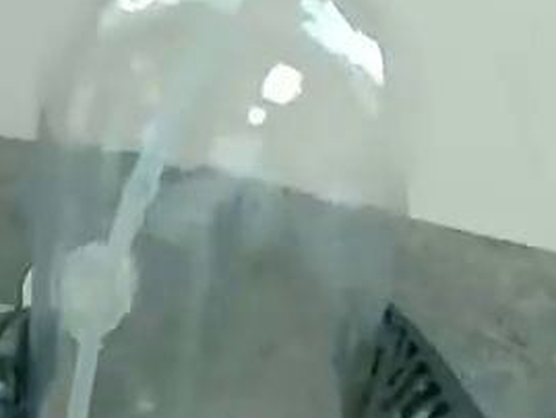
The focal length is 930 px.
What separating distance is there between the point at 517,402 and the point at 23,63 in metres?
0.204

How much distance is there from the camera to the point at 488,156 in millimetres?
326

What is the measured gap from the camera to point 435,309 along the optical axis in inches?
11.54

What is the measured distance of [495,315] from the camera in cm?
29.6

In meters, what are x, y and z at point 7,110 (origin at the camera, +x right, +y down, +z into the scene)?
(-0.102, -0.037, 0.345)

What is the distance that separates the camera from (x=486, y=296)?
0.998 ft

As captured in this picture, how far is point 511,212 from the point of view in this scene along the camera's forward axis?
1.094ft

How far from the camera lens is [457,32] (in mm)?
307

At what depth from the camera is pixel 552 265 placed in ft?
1.069

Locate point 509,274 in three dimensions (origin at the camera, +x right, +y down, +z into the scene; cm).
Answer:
(7.7, 2.1, 31.8)

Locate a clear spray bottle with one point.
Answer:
[218,168]

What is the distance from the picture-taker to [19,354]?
0.369ft

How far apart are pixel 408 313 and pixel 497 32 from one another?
0.315 feet
